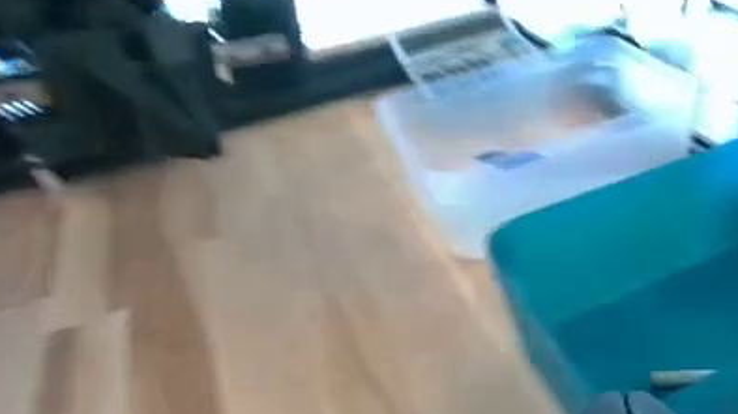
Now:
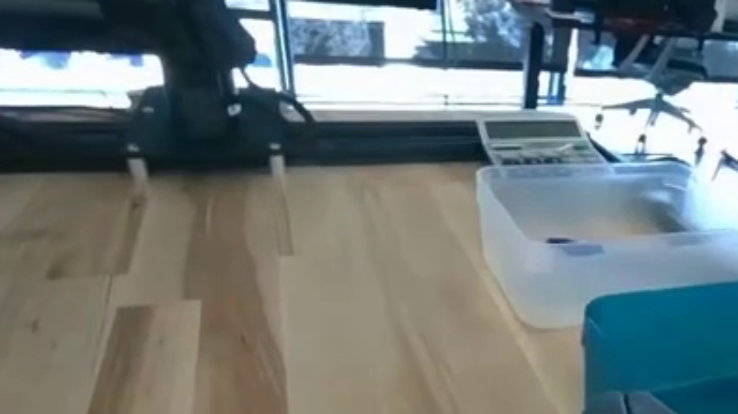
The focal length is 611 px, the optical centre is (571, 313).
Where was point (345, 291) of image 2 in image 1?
[272, 264]
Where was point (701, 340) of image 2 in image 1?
[638, 238]
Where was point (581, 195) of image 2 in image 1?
[506, 99]
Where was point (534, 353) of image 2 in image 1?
[471, 288]
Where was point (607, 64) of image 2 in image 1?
out of view
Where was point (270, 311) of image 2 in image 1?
[197, 304]
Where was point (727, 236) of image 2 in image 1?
[657, 113]
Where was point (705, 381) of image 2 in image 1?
[654, 280]
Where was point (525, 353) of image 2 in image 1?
[461, 290]
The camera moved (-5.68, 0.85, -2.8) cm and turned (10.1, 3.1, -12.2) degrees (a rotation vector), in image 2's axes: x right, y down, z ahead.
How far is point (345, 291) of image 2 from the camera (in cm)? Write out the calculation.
In image 1: (272, 264)
Lens distortion: small
Corrected for the turn = (272, 264) rotated by (-10.1, -3.1, 12.2) degrees = (239, 304)
Shift in x = 239 − 345 = -106 px
Pixels from centre = 239 − 571 = -332 px
Depth = (focal length × move right − pixels from centre × move ahead) ÷ shift = (611 × (-5.68) − (-332) × (-2.8)) ÷ (-106) = (-3470.48 − 929.6) ÷ (-106) = -4400.08 ÷ (-106) = 41.5 cm
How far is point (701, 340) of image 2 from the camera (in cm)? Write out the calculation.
In image 1: (638, 238)
Lens distortion: small
Corrected for the turn = (638, 238) rotated by (-10.1, -3.1, 12.2) degrees = (607, 358)
Shift in x = 607 − 701 = -94 px
Pixels from centre = 607 − 571 = 36 px
Depth = (focal length × move right − pixels from centre × move ahead) ÷ shift = (611 × (-5.68) − 36 × (-2.8)) ÷ (-94) = (-3470.48 − (-100.8)) ÷ (-94) = -3369.68 ÷ (-94) = 35.8 cm
